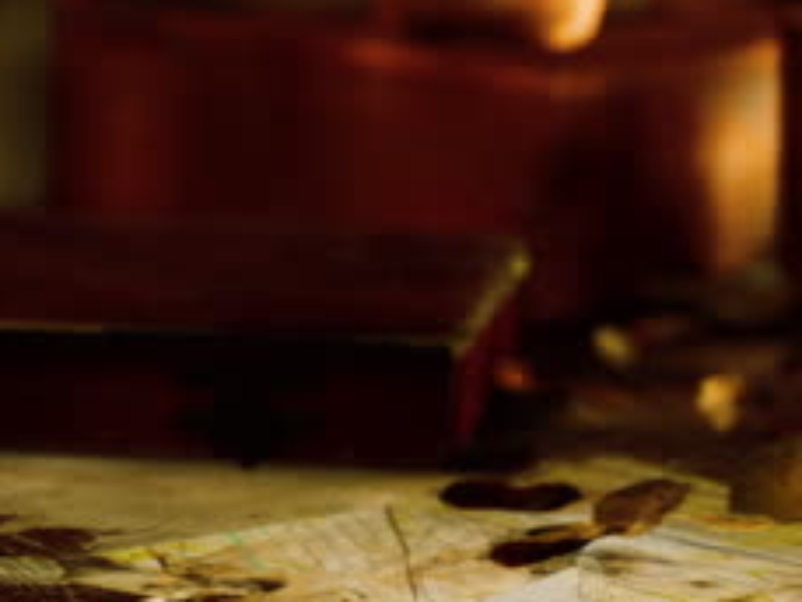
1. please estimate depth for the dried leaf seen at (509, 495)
~102cm
